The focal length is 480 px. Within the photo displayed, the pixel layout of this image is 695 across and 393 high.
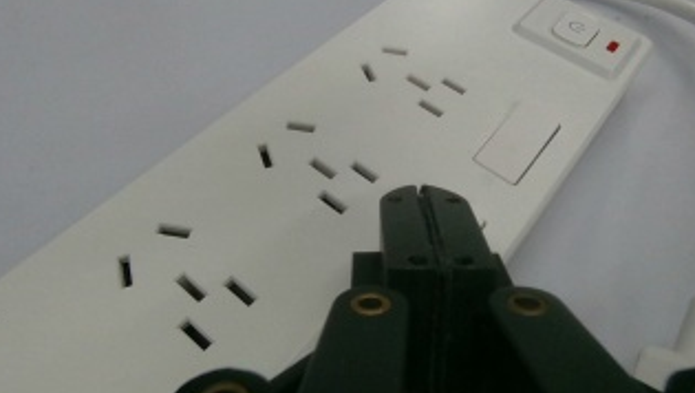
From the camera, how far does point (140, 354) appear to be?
100 millimetres

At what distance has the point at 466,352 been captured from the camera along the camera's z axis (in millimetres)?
78

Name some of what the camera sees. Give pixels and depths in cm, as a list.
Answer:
- switch [576, 29]: 16.1 cm
- strip [268, 168]: 12.8 cm

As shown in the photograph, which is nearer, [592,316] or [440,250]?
[440,250]

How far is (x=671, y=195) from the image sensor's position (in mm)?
156

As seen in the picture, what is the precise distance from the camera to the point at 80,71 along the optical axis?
0.181 metres

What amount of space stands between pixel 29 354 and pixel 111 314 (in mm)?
16

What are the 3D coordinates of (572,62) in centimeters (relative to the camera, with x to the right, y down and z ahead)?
(7.5, -4.4, 15.5)

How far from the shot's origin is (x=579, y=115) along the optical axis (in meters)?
0.142

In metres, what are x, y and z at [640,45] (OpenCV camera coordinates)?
(0.102, -0.053, 0.162)

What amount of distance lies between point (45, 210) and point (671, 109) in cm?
22.2

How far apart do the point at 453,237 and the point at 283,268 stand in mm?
44

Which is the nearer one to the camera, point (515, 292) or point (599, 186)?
point (515, 292)

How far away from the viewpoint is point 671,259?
143 millimetres

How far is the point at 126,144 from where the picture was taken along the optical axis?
16.2 centimetres

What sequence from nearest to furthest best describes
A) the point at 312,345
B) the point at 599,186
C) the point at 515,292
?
the point at 515,292 → the point at 312,345 → the point at 599,186

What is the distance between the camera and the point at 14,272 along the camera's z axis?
4.33 inches

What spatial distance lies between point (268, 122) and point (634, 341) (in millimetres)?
119
